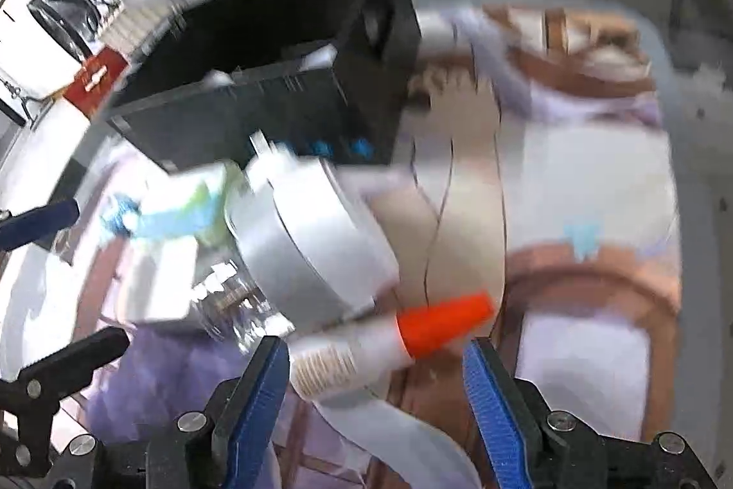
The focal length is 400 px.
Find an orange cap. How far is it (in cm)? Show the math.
Position in the image: (427, 329)
Edges: (400, 338), (493, 307)
Apparent size = sqrt((493 - 400)**2 + (338 - 307)**2) = 98 px
Real size ~ 3.8 cm
Distance = focal length * real size / apparent size = 400 * 3.8 / 98 = 15.5 cm
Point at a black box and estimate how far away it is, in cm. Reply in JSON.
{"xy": [256, 33], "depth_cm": 26.0}
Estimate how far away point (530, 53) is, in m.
0.208
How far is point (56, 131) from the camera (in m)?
1.607
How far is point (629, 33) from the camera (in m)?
0.194
